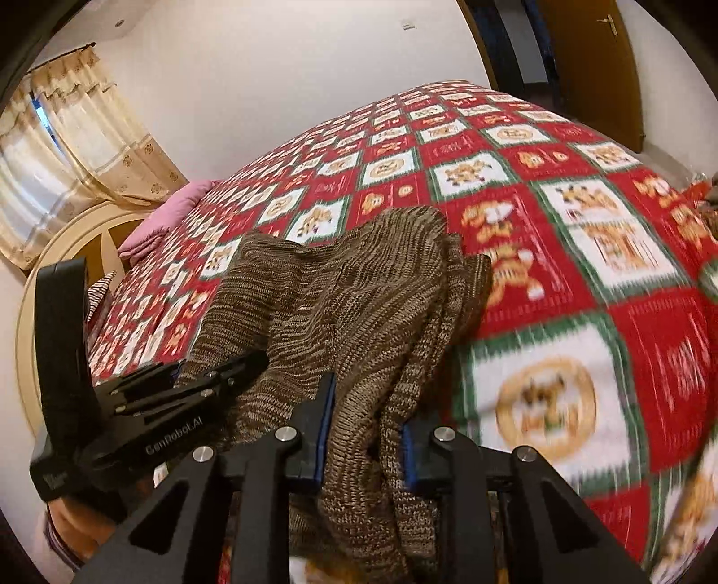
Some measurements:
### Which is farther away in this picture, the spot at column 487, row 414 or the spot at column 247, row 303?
The spot at column 247, row 303.

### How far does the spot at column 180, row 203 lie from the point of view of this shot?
Depth: 1070 millimetres.

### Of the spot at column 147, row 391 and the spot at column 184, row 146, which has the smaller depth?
Looks like the spot at column 147, row 391.

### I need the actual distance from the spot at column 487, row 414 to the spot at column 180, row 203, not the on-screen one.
1458 millimetres

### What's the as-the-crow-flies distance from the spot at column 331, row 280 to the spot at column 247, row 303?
About 65 millimetres.

